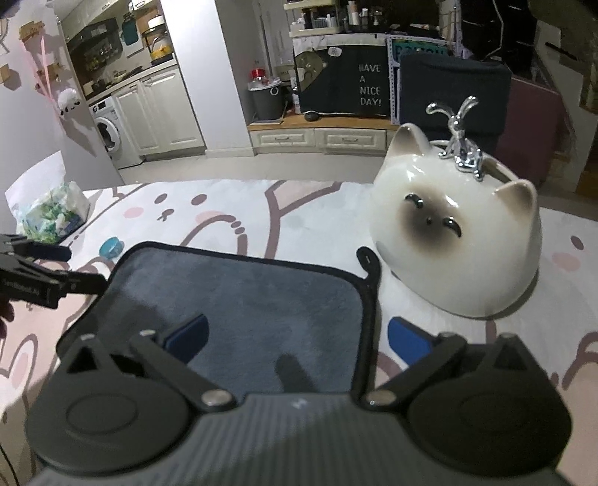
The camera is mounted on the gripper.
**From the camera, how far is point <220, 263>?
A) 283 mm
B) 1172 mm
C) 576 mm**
A

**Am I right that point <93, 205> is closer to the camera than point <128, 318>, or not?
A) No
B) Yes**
A

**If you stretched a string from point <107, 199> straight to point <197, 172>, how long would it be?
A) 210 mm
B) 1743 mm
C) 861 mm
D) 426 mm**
B

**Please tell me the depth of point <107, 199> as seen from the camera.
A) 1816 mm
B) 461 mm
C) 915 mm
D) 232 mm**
B

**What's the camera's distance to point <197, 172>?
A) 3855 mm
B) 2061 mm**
B

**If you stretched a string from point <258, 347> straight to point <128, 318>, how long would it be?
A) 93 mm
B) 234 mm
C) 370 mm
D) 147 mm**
D

